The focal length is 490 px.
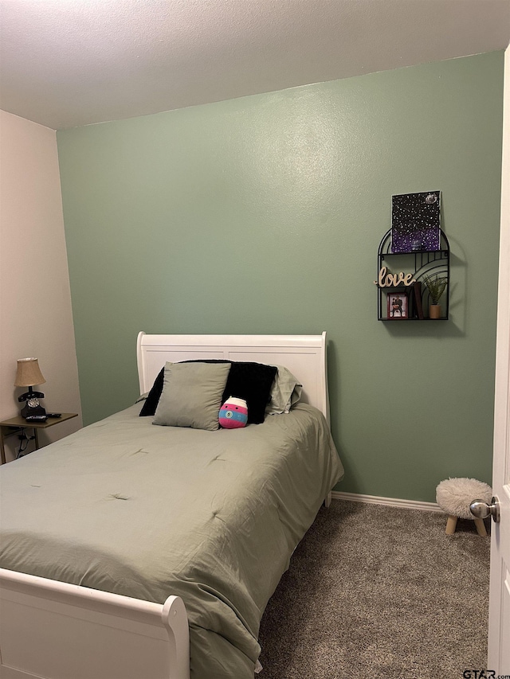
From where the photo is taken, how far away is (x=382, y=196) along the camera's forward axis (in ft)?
9.68

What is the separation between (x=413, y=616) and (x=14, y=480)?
1.79 m

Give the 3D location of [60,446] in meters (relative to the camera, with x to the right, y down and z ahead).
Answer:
(-1.02, 0.56, 2.58)

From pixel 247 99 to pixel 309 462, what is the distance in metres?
2.30

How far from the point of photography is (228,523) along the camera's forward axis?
177 cm

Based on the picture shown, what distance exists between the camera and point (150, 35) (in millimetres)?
2365

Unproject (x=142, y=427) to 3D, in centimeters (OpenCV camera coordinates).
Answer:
(-64, 50, 280)

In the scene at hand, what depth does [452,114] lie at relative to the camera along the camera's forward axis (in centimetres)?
276

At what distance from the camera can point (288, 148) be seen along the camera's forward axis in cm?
312

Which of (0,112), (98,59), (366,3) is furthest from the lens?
(0,112)

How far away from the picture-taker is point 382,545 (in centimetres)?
265

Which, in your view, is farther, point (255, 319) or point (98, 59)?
point (255, 319)

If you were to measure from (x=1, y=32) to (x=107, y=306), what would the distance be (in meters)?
1.90

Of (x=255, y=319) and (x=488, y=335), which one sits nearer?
(x=488, y=335)

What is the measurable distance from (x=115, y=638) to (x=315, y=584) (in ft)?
3.92

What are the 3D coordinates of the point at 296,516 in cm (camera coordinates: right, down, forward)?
(20, 84, 234)

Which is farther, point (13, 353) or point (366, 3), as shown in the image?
point (13, 353)

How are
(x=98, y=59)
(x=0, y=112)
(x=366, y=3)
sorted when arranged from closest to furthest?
(x=366, y=3) < (x=98, y=59) < (x=0, y=112)

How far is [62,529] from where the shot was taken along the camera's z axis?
5.42 feet

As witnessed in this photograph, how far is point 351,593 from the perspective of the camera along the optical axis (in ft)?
7.39

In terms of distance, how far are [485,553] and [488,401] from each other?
828 mm

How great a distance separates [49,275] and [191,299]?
1114mm

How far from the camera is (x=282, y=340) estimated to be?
319cm
